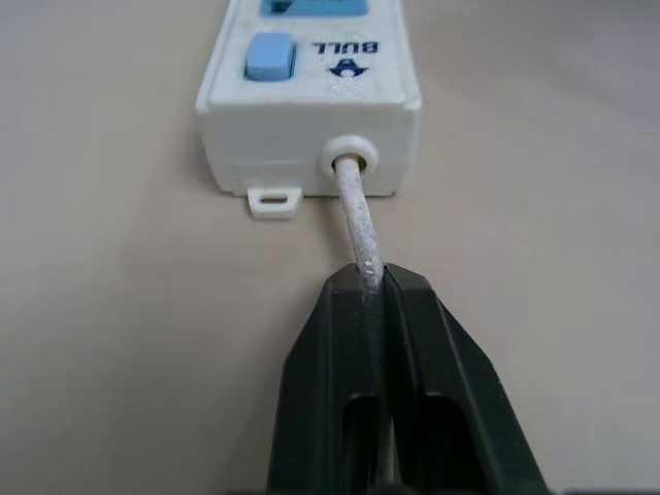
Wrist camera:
Estimate depth: the spot at (207, 129). Roughly is fine.
Approximately 0.10 metres.
Hey, which is nearer the camera, the spot at (403, 274) or the spot at (466, 348)?
The spot at (466, 348).
Tell me how far into the scene the spot at (609, 449) sits, measured from the camera. Roughly is fine.
Approximately 0.08 metres.
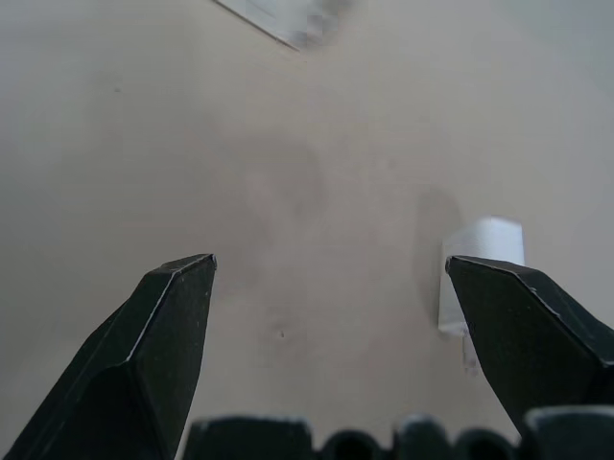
Estimate depth: the spot at (373, 152). Roughly is fine.
Approximately 0.22 metres.
Hey, which is nearer the camera, the spot at (366, 231) or the spot at (530, 391)?
The spot at (530, 391).
Tell me how far into the scene the spot at (472, 292) sits, measured from the camera. Roughly is fine.
Approximately 0.09 metres.
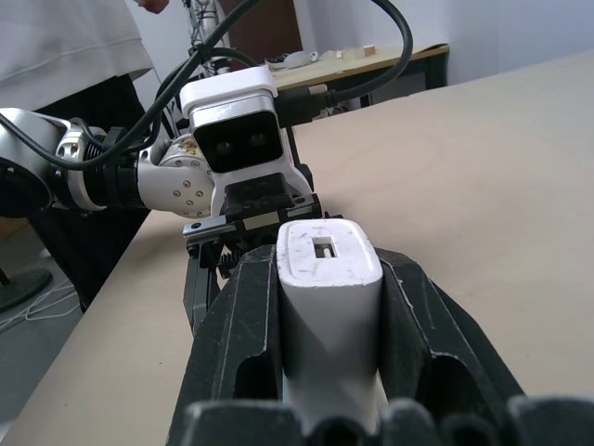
Estimate depth: the spot at (317, 371). Roughly is fine.
Approximately 0.08 metres.
Hey, which is nearer the camera, the spot at (406, 261) or the spot at (246, 192)?
The spot at (406, 261).
Tell me how far into the scene the spot at (303, 312) sits, measured from the camera. Roughly is fine.
Approximately 0.07 metres.
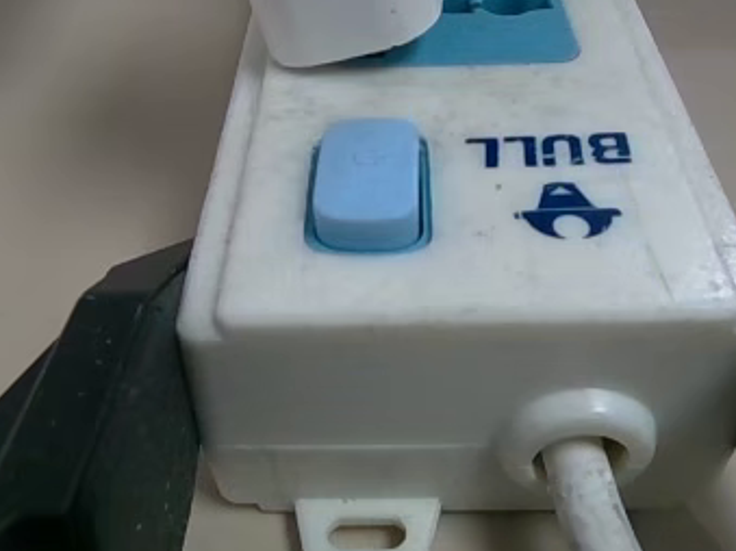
Estimate depth: the spot at (285, 107). Roughly is fine.
Approximately 0.10 metres.
Hey, which is nearer the camera, the spot at (90, 5) or the spot at (307, 163)?
The spot at (307, 163).
Tell me how far into the scene the spot at (695, 244) sits, measured from the camera. Roughly is fine.
Approximately 0.08 metres.
